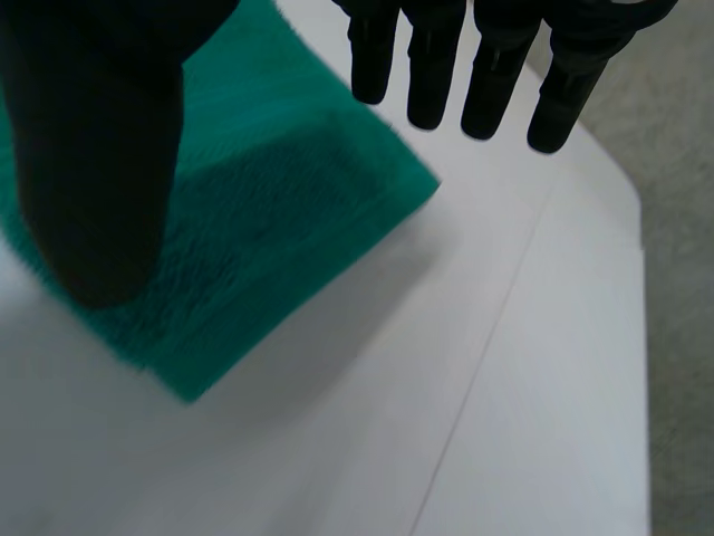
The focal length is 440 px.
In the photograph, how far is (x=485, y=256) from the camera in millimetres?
262

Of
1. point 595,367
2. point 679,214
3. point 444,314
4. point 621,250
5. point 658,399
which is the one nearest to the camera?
point 444,314

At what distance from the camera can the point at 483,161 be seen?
32.6cm

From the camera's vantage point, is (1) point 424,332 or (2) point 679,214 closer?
(1) point 424,332

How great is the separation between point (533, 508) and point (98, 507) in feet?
0.548

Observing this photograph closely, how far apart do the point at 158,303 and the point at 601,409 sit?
0.244 m

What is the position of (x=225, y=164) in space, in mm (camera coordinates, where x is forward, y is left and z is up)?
(181, 53, 41)

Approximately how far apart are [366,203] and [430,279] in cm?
5.0

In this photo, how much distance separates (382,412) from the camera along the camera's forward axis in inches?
6.60

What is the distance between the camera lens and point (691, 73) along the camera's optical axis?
48.9 centimetres

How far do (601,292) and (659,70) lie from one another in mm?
339

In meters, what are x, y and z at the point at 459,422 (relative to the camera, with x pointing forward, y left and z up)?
(0.187, -0.045, -0.067)

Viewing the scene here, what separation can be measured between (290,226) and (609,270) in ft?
0.973

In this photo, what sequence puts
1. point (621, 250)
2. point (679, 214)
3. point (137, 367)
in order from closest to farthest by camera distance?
1. point (137, 367)
2. point (621, 250)
3. point (679, 214)

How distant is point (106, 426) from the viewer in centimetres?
11.6

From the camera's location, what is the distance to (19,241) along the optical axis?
126mm

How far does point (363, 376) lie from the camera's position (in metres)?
0.171

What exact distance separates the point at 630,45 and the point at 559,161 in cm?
20.4

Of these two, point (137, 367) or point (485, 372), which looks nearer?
point (137, 367)

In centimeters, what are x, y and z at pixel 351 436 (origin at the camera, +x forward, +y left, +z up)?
(15.6, 0.0, -6.1)

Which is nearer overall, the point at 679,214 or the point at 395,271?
the point at 395,271

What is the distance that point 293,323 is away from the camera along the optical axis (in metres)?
0.165

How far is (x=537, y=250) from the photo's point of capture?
0.303m
